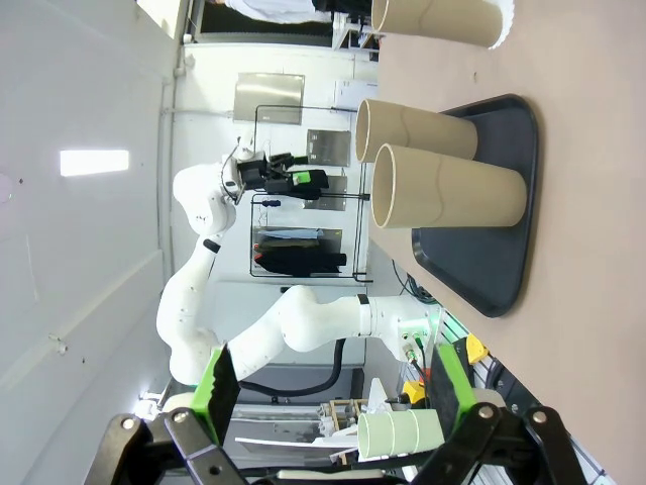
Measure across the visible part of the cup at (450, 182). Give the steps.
Actual span ≈ 7.1 cm
Edges: (443, 226), (455, 157)
Apparent span = √((455 - 443)² + (226 - 157)²) = 70 px
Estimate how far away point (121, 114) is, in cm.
284.8
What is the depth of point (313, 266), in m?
4.253
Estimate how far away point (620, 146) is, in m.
0.219
